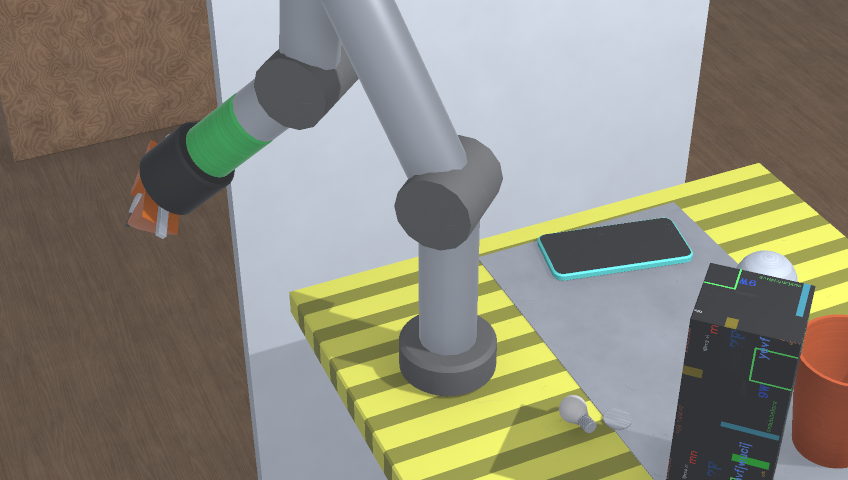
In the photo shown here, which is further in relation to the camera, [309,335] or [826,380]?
[309,335]

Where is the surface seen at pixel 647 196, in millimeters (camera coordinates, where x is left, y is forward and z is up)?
(-235, 1436, 46)

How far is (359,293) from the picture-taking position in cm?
130.8

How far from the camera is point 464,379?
1179 mm

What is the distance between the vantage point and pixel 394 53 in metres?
1.04

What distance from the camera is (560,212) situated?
1605 mm

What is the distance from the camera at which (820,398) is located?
3.528 ft

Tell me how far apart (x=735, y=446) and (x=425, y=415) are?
0.28m

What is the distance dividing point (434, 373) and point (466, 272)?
100mm

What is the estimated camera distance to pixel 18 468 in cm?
208.1

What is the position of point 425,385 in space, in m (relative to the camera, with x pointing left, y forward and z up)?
(-0.001, 1.187, -0.127)

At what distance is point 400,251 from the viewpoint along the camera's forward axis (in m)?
1.53

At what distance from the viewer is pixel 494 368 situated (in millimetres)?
1209

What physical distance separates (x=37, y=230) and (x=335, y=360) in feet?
4.90

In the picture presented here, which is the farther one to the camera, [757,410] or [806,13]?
[806,13]

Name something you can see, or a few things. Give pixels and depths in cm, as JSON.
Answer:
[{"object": "box", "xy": [738, 375], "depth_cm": 99.1}, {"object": "coin", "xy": [617, 418], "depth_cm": 116.6}]

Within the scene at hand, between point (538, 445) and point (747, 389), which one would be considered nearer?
point (747, 389)

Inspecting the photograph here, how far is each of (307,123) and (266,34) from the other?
212mm
